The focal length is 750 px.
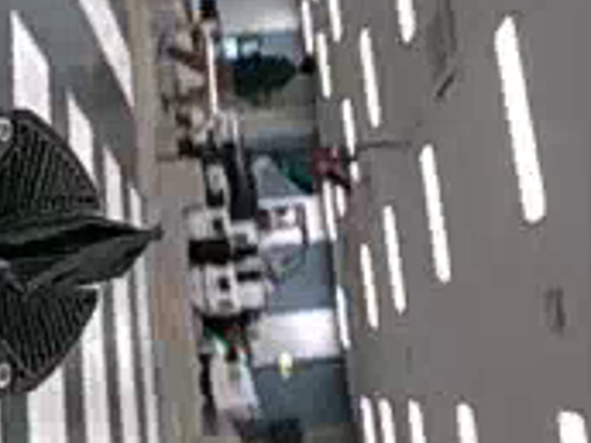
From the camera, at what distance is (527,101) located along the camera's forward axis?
449.8 cm

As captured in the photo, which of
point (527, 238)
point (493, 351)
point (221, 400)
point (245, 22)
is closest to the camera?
point (527, 238)

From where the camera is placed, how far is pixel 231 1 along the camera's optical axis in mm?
12992

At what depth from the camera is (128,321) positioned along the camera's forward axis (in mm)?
5397

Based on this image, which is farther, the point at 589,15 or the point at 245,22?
the point at 245,22

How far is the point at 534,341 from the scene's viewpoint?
4723mm

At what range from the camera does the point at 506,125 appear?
4.905m

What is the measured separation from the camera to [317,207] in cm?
1349.1

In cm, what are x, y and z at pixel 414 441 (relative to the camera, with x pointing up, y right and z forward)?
(-246.3, 133.2, 815.6)

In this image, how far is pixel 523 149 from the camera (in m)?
4.545

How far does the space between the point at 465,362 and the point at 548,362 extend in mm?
1952

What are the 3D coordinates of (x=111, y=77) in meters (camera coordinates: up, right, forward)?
(1.087, -1.379, 5.735)

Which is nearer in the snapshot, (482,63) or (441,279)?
(482,63)

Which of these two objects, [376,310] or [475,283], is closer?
[475,283]

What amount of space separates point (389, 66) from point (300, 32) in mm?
4977

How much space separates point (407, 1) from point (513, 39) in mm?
2673

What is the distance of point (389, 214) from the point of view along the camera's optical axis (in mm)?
8861

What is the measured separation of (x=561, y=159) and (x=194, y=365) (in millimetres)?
4556

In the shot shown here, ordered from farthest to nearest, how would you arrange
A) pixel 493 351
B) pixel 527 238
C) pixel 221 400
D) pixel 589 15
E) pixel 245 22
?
1. pixel 245 22
2. pixel 221 400
3. pixel 493 351
4. pixel 527 238
5. pixel 589 15

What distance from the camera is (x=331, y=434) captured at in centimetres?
1283.2

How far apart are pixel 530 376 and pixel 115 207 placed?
3086 mm

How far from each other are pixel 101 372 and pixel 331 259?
9.692 m

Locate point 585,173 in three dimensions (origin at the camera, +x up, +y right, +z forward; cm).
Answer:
(24.8, 150.4, 379.1)
